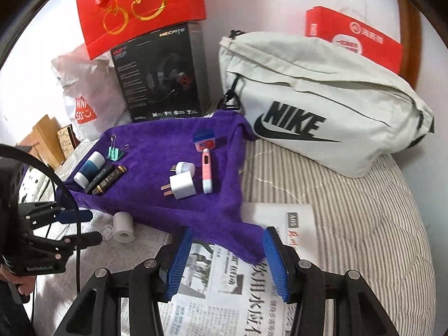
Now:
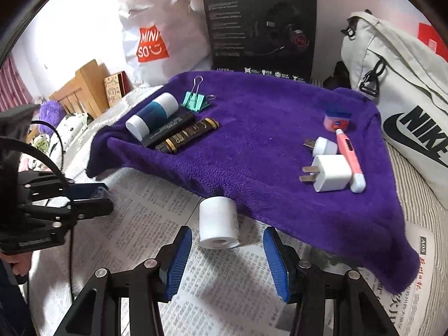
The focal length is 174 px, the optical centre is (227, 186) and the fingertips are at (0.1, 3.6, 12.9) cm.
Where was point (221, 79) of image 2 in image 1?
[132, 131]
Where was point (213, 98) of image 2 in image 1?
[128, 147]
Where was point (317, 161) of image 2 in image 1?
[170, 181]
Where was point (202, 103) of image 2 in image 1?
[118, 154]
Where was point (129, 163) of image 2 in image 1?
[80, 205]
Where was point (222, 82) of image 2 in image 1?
[132, 133]
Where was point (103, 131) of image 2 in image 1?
[60, 185]
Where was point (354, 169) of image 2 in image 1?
[204, 177]
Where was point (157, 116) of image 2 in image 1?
[92, 170]
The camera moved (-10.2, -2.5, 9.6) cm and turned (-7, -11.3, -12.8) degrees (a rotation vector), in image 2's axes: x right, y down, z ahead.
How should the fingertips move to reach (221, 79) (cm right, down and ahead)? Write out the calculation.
Match in image 1: (132, 131)
Lens distortion: too large to triangulate
Depth ≈ 25.4 cm
Right of the camera ≈ -1.0 cm
Down from the camera ≈ -18.1 cm
From the fingertips = (right, down, depth) − fingertips = (-1.0, -18.1, 25.4) − (0.1, 3.6, 12.9) = (-1.1, -21.7, 12.5) cm
If I closed now, would that point be between the fingertips? no
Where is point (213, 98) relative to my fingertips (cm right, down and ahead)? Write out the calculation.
Match in image 1: (128, 147)
Lens distortion: too large to triangulate
Depth ≈ 25.6 cm
Right of the camera ≈ -2.2 cm
Down from the camera ≈ -14.3 cm
From the fingertips = (right, down, depth) − fingertips = (-2.2, -14.3, 25.6) − (0.1, 3.6, 12.9) = (-2.3, -17.9, 12.7) cm
If I closed now, would that point be between the fingertips? no
